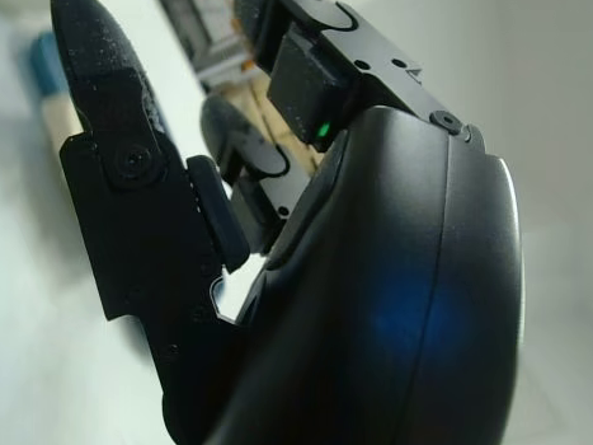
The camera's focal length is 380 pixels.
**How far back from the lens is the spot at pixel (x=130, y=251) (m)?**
roughly 0.071 m

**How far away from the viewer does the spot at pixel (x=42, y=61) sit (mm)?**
roughly 218 mm

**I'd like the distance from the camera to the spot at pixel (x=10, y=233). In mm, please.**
roughly 168 mm

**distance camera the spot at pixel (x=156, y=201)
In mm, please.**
roughly 73 mm

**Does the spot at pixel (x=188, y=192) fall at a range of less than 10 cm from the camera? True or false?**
true

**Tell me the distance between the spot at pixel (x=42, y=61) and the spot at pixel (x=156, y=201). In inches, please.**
roughly 8.7 in

